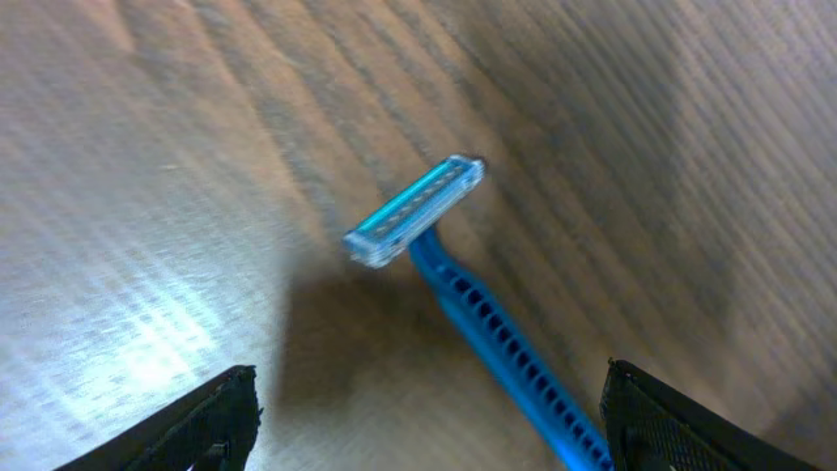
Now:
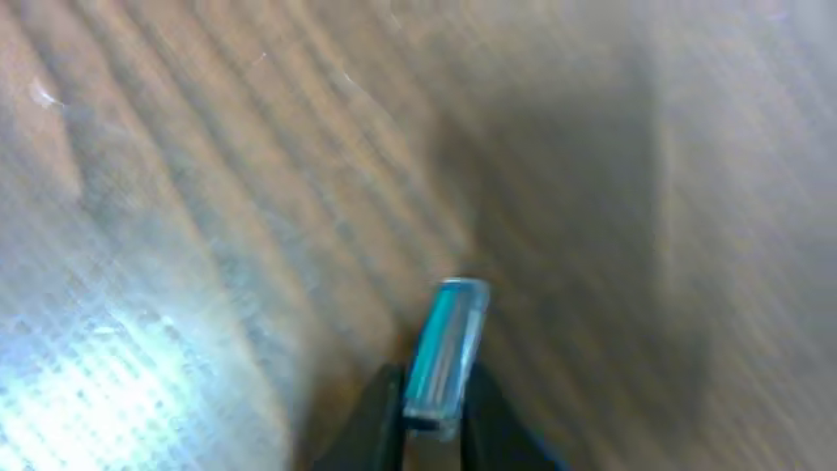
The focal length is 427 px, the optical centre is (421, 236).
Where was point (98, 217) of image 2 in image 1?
[150, 71]
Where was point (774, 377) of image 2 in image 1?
[777, 196]
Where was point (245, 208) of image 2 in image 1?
[275, 57]
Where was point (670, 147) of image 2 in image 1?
out of view
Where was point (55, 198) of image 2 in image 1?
[112, 55]
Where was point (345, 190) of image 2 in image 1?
[362, 36]
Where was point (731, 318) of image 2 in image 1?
[735, 143]
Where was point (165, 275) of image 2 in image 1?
[213, 119]
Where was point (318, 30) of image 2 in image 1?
out of view
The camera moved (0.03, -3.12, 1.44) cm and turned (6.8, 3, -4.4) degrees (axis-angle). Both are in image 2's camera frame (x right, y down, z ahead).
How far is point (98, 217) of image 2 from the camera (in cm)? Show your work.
Same point in image 1: (150, 71)
Lens distortion: small
Without the rotation = (150, 71) rotated by (-6.8, -3, 4.4) degrees = (141, 102)
Disparity in y = 102 - 217 = -115 px
Pixels from centre = 102 - 236 = -134 px
Depth = (focal length * move down - pixels from centre * move ahead) / disparity = (427 * (-3.12) - (-134) * 1.44) / (-115) = (-1332.24 - (-192.96)) / (-115) = -1139.28 / (-115) = 9.9 cm
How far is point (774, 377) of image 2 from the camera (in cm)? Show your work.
Same point in image 1: (777, 196)
Lens distortion: small
Without the rotation = (777, 196) rotated by (-6.8, -3, 4.4) degrees = (741, 273)
Disparity in y = 273 - 377 = -104 px
Pixels from centre = 273 - 236 = 37 px
Depth = (focal length * move down - pixels from centre * move ahead) / disparity = (427 * (-3.12) - 37 * 1.44) / (-104) = (-1332.24 - 53.28) / (-104) = -1385.52 / (-104) = 13.3 cm
